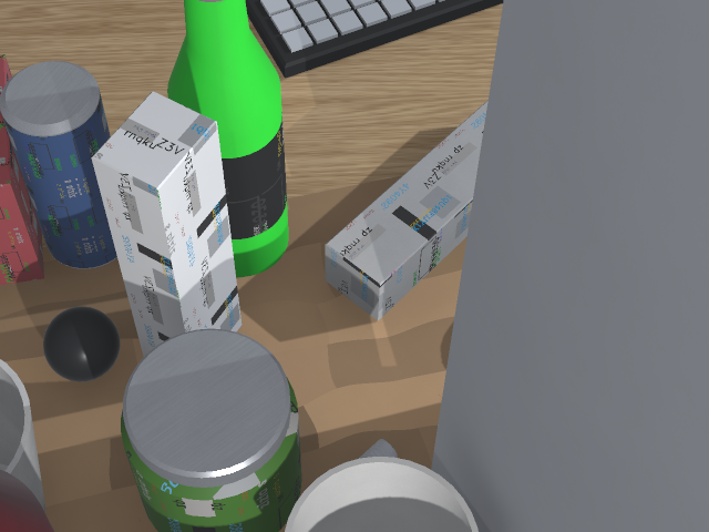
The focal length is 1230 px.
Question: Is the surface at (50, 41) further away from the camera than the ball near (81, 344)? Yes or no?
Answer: Yes.

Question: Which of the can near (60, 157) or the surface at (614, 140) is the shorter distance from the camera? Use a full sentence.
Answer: Of the two, the can near (60, 157) and the surface at (614, 140), the one nearest the camera is the surface at (614, 140).

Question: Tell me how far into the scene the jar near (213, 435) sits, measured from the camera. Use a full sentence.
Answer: The estimated depth of the jar near (213, 435) from the camera is 58.0 centimeters.

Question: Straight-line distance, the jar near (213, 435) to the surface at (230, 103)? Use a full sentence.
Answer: The Euclidean distance from the jar near (213, 435) to the surface at (230, 103) measures 16.9 centimeters.

